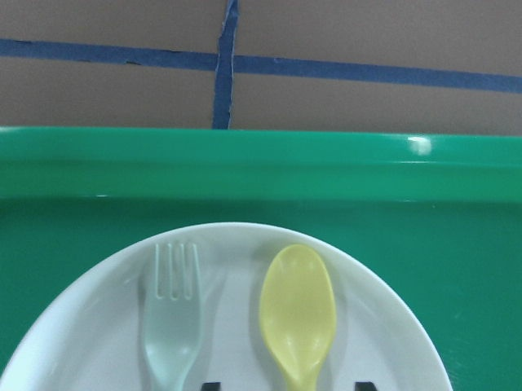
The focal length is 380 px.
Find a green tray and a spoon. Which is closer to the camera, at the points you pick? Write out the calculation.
Green tray: pixel (425, 208), depth: about 18.9 cm
Spoon: pixel (296, 303), depth: about 16.2 cm
Comparison: 16.2 < 18.9
Answer: spoon
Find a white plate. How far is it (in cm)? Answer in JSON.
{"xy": [80, 346], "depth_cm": 15.8}
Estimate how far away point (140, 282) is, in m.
0.16
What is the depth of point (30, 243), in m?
0.17
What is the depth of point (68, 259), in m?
0.17
